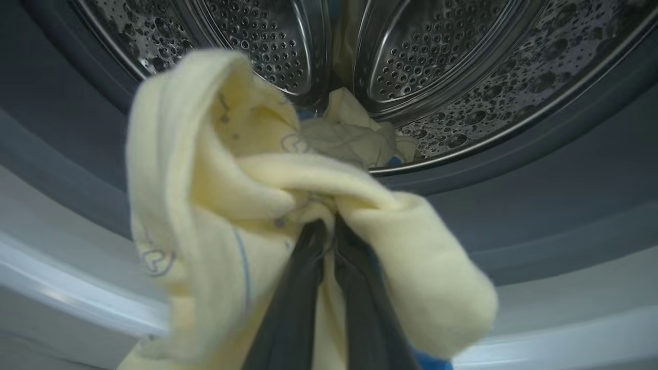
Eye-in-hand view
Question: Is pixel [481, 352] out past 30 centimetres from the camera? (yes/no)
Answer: no

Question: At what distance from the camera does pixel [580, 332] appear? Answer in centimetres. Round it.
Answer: 13 centimetres

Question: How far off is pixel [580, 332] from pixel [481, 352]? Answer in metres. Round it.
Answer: 0.05 metres

